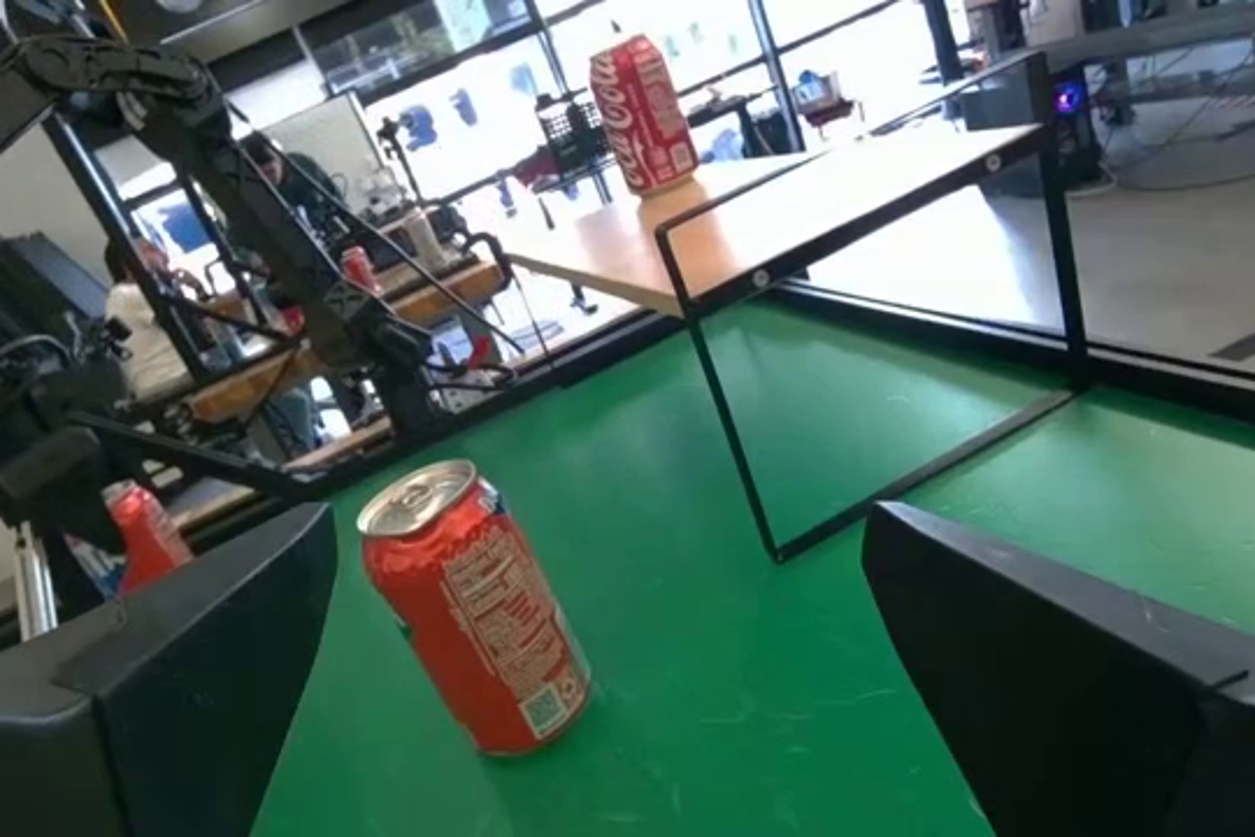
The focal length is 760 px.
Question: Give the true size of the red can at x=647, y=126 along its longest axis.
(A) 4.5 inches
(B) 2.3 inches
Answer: A

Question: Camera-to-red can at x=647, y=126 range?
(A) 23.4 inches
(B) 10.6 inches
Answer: A

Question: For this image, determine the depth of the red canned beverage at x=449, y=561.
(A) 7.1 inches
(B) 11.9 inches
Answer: B

